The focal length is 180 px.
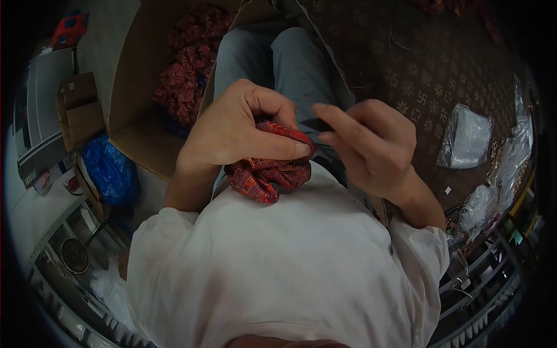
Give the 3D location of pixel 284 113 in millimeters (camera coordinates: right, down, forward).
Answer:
(5, -49, 137)

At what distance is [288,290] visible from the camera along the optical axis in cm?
13.3

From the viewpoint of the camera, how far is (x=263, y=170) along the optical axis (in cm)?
16.4

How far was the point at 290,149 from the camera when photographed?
137 mm

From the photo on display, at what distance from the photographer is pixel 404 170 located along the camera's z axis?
0.12m

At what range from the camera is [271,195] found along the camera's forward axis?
0.541ft

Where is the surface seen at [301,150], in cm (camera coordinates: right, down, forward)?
(2.0, -2.0, 14.4)

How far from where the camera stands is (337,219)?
0.574 feet

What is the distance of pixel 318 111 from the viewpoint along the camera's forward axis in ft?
0.43

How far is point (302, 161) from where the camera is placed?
0.17 m

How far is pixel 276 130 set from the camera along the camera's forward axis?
139 millimetres
